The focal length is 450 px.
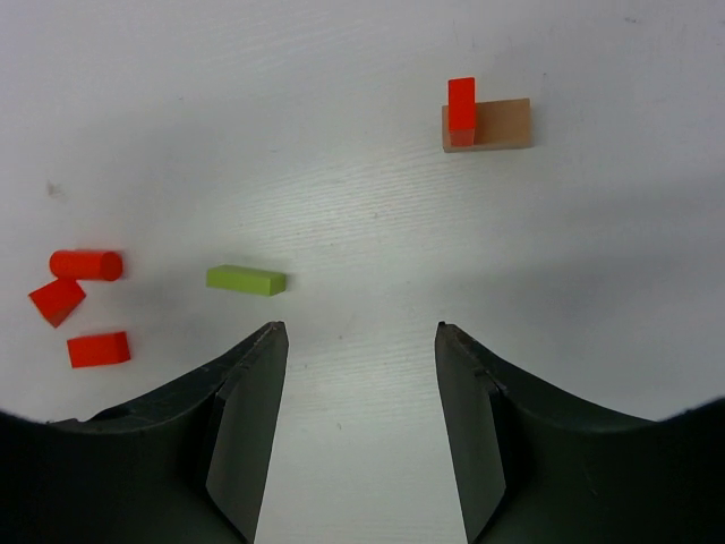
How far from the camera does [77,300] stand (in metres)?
0.372

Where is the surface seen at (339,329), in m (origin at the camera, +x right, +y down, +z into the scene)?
(-0.014, 0.042, 0.320)

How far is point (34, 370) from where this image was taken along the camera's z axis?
1.303ft

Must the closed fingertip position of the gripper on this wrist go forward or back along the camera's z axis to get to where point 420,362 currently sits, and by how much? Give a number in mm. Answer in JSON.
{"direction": "forward", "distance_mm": 159}

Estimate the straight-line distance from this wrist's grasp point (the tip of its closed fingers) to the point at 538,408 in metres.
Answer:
0.080

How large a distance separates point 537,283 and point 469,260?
0.147 feet

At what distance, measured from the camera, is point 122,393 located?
1.233 feet

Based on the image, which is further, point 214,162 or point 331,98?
point 214,162

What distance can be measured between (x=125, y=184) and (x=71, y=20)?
5.25 inches

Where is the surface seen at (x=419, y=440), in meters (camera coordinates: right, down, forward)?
(0.043, 0.120, 0.315)

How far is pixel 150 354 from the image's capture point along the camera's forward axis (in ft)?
1.193

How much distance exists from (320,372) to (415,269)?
104mm

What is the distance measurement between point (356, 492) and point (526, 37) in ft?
1.083

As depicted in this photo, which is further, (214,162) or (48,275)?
(48,275)

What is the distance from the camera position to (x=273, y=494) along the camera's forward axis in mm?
350

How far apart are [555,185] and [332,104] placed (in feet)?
0.506

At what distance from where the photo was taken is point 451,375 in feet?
0.392

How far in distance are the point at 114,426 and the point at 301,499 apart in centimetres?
32.1

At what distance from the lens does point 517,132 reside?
25.4cm

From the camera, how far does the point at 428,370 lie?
1.008 ft

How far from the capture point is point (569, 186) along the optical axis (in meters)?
0.272

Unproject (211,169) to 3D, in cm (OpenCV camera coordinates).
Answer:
(-10.9, -7.5, 33.0)

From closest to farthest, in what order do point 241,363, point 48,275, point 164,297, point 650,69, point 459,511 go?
point 241,363, point 650,69, point 459,511, point 164,297, point 48,275

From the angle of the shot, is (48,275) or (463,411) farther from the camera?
(48,275)

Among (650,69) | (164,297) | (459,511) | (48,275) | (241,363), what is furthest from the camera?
(48,275)

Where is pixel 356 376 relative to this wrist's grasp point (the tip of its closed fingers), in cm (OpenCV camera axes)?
(-0.2, 5.6, 17.2)

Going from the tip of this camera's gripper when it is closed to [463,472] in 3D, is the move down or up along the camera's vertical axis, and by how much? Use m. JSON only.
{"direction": "down", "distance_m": 0.028}
